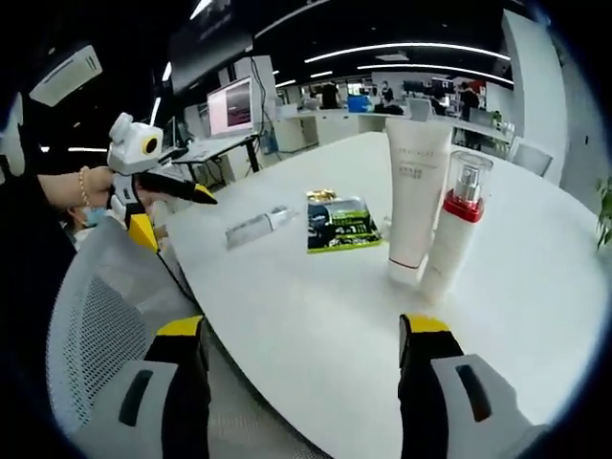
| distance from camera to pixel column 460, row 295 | 19 centimetres. |
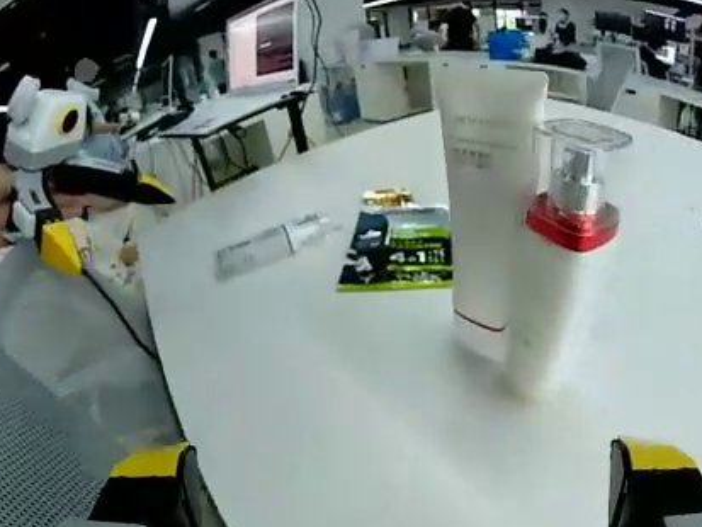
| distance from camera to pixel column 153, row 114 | 138 centimetres. |
